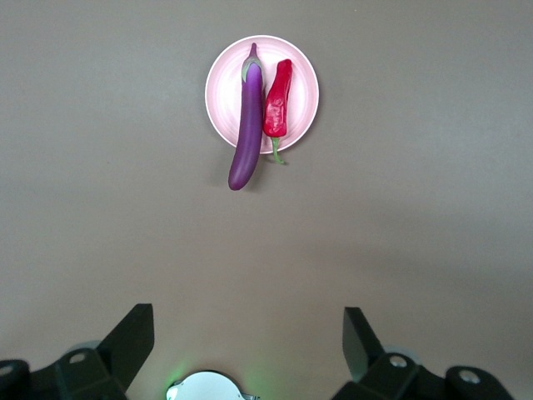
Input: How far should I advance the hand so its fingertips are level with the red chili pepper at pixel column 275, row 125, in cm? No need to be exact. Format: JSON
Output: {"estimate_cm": 39}
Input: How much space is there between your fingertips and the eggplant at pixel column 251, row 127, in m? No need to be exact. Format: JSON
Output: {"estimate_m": 0.42}
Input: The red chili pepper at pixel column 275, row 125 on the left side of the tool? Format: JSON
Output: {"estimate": false}
